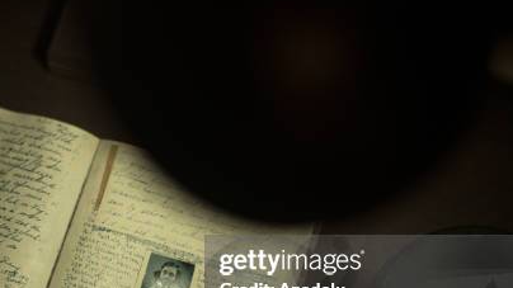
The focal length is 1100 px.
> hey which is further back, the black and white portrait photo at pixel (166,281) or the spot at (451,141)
the black and white portrait photo at pixel (166,281)
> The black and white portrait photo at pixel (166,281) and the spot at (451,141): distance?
approx. 33.0 cm
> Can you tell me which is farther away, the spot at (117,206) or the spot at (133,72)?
the spot at (117,206)
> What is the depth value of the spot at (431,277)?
approx. 70.3 cm
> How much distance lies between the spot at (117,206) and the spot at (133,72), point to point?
approx. 30.2 cm
